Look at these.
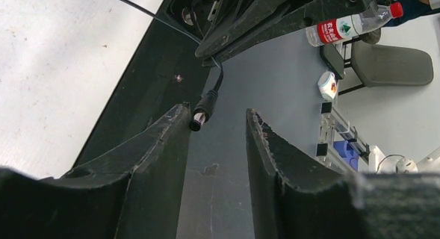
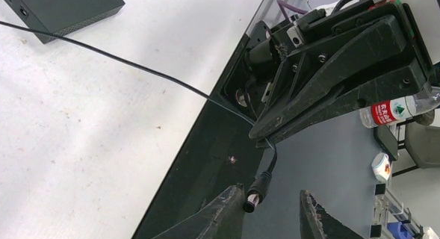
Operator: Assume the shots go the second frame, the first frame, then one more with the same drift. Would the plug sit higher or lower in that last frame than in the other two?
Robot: higher
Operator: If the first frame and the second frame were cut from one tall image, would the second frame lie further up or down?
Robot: up
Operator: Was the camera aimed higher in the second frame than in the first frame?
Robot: yes
